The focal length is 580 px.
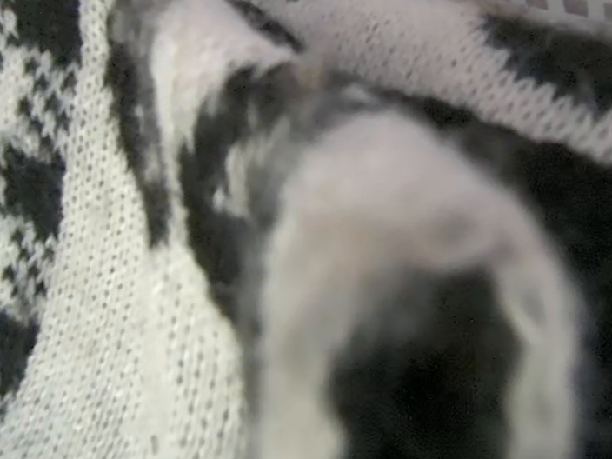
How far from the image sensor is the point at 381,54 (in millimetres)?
106

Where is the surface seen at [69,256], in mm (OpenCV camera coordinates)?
(-51, 4, 140)

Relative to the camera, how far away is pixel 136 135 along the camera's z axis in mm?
116

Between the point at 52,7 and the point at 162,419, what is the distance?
0.080m

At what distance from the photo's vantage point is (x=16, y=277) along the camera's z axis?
15.3 cm

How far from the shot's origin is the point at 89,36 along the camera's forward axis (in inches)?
4.81

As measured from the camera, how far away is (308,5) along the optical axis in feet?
0.393

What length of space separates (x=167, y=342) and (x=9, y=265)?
0.199ft

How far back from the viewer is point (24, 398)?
0.152 metres

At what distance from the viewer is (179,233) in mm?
108

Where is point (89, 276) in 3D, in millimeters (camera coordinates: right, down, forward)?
(-45, 8, 137)

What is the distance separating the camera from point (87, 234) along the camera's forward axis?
135mm

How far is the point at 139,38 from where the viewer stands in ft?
0.368

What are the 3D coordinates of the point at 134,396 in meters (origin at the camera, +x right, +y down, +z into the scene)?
(-0.033, 0.030, 0.129)
